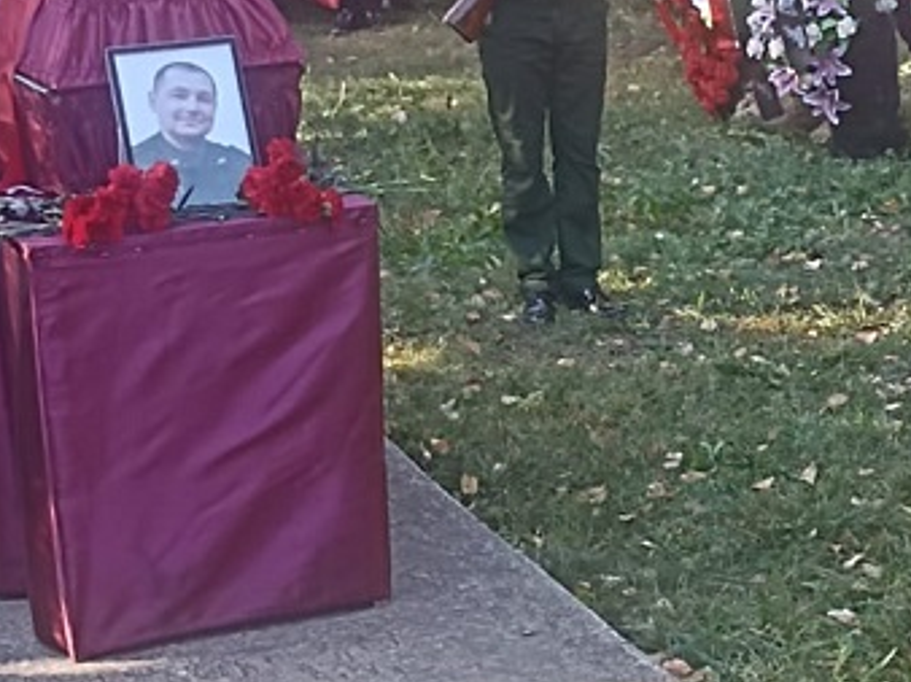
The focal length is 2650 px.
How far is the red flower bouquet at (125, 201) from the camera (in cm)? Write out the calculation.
Edges: (59, 222), (177, 188)
True size ≈ 23.6 cm
Size in the image = √((177 - 59)² + (222 - 188)²) = 123 px
Depth = focal length × true size / size in the image = 2650 × 23.6 / 123 = 508.5 cm
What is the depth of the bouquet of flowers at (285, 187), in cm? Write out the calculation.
Edges: (270, 146), (335, 217)
True size ≈ 19.2 cm
Size in the image = √((335 - 270)² + (217 - 146)²) = 96 px
Depth = focal length × true size / size in the image = 2650 × 19.2 / 96 = 530.0 cm
